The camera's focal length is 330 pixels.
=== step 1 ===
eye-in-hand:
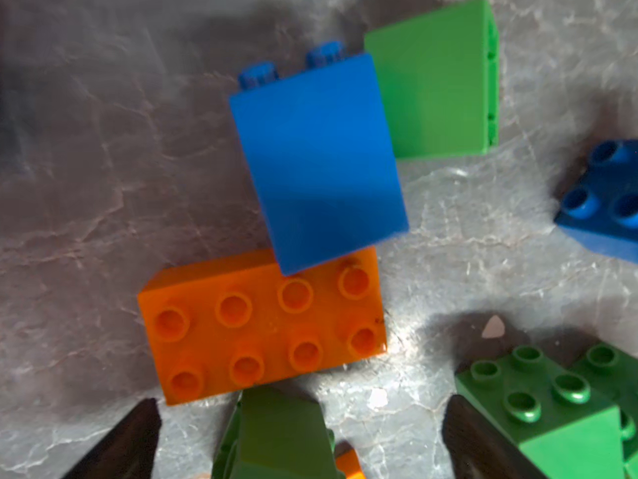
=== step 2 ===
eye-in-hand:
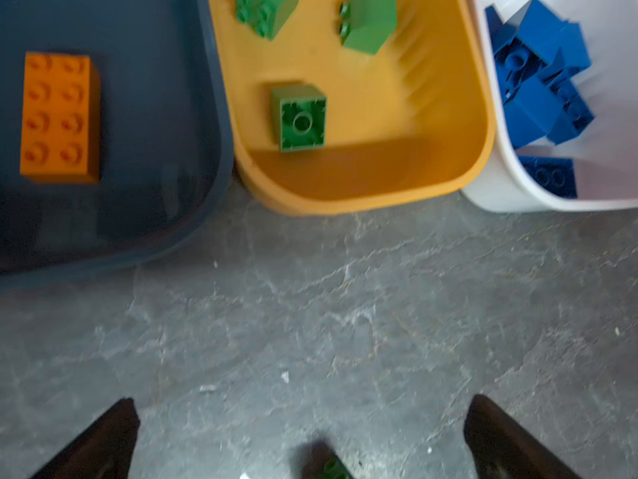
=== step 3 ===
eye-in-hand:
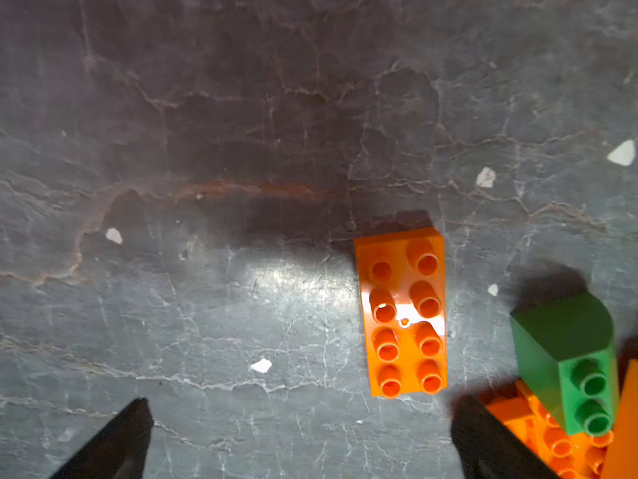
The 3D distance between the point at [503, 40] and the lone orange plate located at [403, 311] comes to 9.4 centimetres.
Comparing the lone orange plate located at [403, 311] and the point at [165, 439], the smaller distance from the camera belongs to the lone orange plate located at [403, 311].
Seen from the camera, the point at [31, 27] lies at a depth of 10.4 centimetres.
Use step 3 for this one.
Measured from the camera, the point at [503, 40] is 11.1 centimetres away.
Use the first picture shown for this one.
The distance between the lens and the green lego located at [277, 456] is 9.3 centimetres.
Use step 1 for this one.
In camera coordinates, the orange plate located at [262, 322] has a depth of 9.0 centimetres.
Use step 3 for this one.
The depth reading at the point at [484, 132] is 12.1 centimetres.
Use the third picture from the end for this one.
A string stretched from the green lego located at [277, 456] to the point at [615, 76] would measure 15.6 centimetres.
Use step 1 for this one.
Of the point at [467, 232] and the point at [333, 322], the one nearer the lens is the point at [333, 322].
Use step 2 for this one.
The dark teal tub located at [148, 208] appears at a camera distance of 19.8 centimetres.
